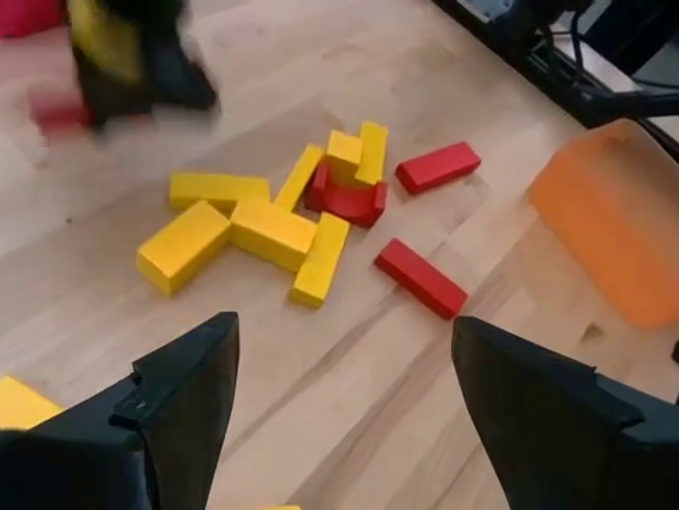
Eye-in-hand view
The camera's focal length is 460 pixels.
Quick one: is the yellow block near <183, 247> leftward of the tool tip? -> Yes
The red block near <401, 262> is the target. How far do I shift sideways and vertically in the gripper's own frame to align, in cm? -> 6.7 cm right, 7.1 cm down
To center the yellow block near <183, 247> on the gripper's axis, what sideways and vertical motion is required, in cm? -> 9.0 cm left, 4.1 cm down
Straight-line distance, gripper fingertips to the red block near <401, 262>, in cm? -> 26.2 cm
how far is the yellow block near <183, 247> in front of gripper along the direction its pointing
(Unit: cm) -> 19.2 cm
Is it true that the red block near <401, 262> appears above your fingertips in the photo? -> Yes
